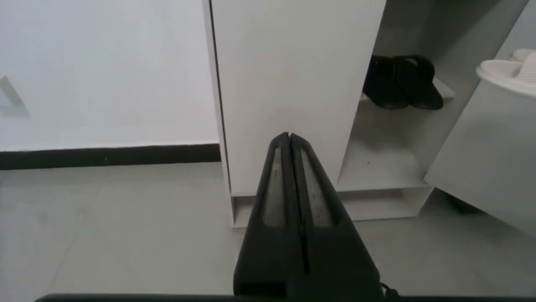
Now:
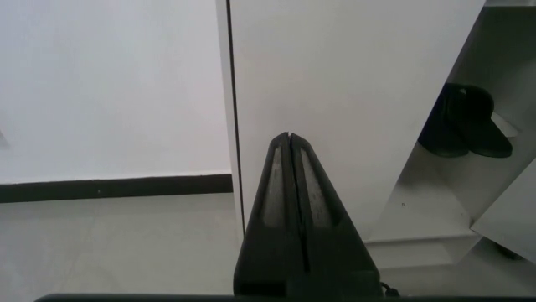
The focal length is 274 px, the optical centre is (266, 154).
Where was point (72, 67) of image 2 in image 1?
[87, 44]
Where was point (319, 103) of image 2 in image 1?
[280, 55]
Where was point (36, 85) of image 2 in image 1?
[56, 59]
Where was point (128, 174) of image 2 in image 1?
[132, 142]
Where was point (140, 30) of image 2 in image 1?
[144, 12]
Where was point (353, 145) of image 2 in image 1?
[310, 92]
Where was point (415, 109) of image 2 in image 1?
[354, 62]
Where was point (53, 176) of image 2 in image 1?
[66, 144]
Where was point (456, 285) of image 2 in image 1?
[415, 232]
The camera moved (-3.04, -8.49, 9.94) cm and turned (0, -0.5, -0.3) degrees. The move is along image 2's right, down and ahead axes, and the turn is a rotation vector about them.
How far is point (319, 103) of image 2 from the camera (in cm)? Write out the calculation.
Same point in image 1: (280, 55)
Lens distortion: small
Corrected for the turn = (280, 55) rotated by (0, 0.5, 0.3) degrees = (283, 55)
Parallax in y = 55 - 103 = -48 px
Pixels from centre = 55 - 154 = -99 px
Depth = (focal length · move down - pixels from centre · move ahead) / parallax = (274 · (-8.49) - (-99) · 9.94) / (-48) = (-2326.26 - (-984.06)) / (-48) = -1342.2 / (-48) = 28.0 cm
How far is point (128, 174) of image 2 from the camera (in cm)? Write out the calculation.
Same point in image 1: (132, 142)
Lens distortion: small
Corrected for the turn = (132, 142) rotated by (0, 0.5, 0.3) degrees = (135, 141)
Parallax in y = 141 - 174 = -33 px
Pixels from centre = 141 - 154 = -13 px
Depth = (focal length · move down - pixels from centre · move ahead) / parallax = (274 · (-8.49) - (-13) · 9.94) / (-33) = (-2326.26 - (-129.22)) / (-33) = -2197.04 / (-33) = 66.6 cm
